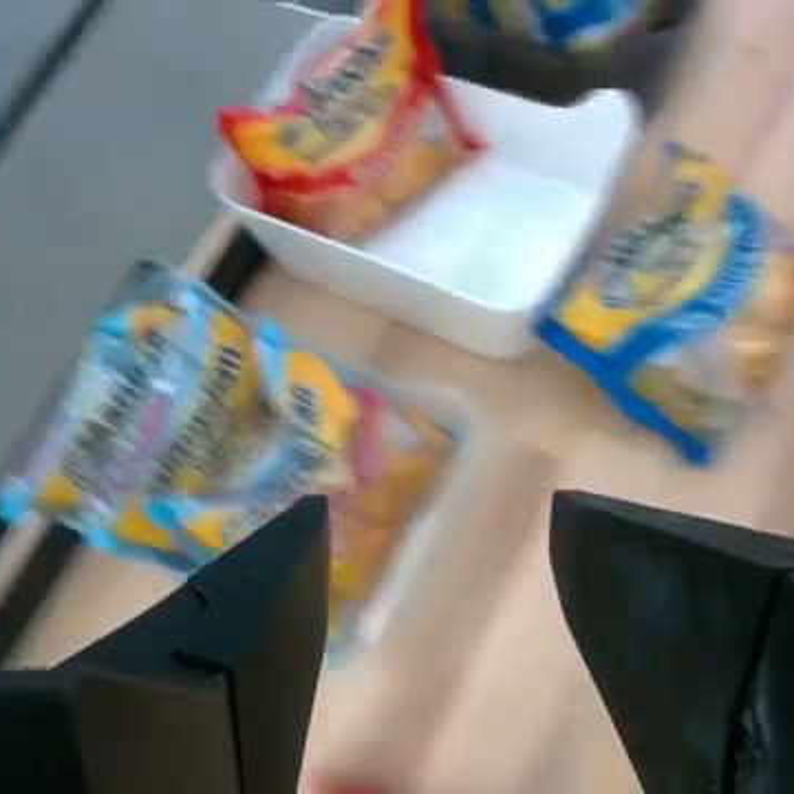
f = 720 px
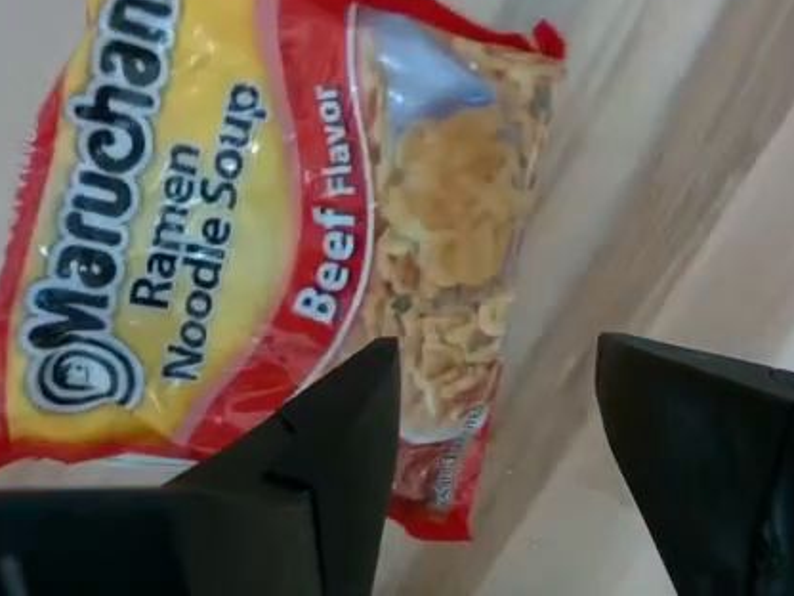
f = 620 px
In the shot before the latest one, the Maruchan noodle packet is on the right.
